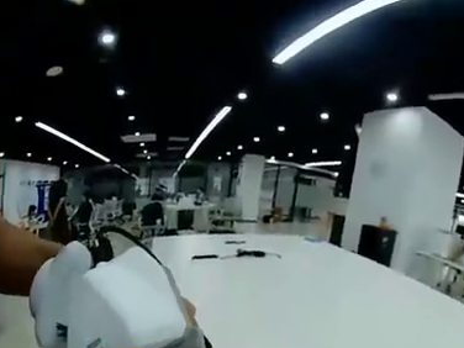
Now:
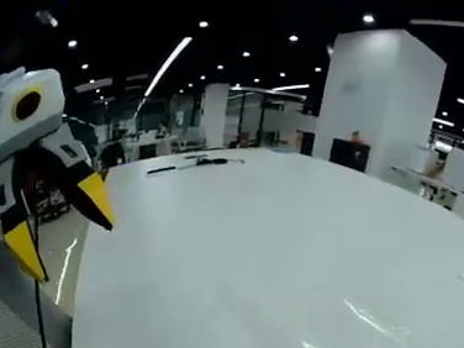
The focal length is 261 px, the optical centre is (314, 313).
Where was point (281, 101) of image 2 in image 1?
[314, 177]
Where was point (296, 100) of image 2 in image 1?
[328, 177]
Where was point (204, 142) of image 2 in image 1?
[240, 214]
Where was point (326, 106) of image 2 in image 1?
[355, 189]
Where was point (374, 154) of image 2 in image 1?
[400, 240]
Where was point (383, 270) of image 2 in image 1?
out of view
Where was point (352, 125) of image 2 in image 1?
[379, 210]
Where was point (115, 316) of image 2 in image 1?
out of view
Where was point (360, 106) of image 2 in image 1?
[387, 190]
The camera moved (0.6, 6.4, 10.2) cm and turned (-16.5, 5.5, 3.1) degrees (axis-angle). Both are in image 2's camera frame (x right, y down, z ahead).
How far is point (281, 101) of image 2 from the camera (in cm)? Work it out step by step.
In image 1: (314, 177)
Lens distortion: too large to triangulate
Depth by eye ≈ 422.6 cm
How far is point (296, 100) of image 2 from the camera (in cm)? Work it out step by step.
In image 1: (328, 177)
Lens distortion: too large to triangulate
Depth by eye ≈ 423.4 cm
